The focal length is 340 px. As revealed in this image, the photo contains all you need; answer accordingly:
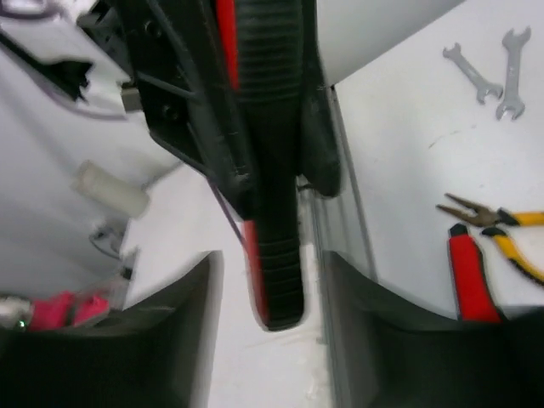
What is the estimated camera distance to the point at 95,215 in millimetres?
1165

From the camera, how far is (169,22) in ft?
0.306

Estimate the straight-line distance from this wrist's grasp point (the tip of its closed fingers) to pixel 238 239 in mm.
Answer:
476

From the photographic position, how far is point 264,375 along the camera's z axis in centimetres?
44.0

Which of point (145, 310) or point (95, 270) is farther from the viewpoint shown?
point (95, 270)

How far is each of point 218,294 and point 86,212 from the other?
2.662 feet

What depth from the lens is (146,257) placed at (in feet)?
2.678

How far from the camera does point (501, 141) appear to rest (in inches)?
15.53

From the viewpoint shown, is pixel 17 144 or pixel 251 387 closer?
pixel 251 387

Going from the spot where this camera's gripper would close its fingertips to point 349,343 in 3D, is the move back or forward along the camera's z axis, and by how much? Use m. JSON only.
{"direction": "back", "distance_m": 0.055}

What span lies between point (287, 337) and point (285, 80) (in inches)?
16.21

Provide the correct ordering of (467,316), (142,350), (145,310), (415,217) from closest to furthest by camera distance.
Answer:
(142,350) < (145,310) < (467,316) < (415,217)

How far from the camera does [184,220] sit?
78.2 cm

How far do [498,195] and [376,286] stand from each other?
1.135 feet

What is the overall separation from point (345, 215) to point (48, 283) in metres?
1.529

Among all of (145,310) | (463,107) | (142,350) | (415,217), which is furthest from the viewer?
(463,107)

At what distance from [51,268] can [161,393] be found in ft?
5.327

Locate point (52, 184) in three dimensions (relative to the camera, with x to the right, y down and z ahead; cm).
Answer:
(-70.7, -6.8, 104.4)

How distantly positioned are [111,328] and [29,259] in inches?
63.08

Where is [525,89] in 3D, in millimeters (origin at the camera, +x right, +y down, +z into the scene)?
(307, -143, 406)

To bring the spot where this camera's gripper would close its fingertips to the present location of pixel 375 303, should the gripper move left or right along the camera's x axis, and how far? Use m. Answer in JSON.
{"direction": "right", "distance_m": 0.028}

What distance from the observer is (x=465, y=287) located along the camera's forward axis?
32.8 centimetres

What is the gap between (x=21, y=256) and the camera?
131.1 centimetres

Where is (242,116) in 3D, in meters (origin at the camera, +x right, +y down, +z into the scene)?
(-0.009, -0.025, 0.092)

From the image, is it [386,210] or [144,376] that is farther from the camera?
[386,210]

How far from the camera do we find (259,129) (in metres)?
0.095

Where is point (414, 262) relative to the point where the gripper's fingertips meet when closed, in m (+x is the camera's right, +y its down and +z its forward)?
(0.165, 0.042, 0.243)
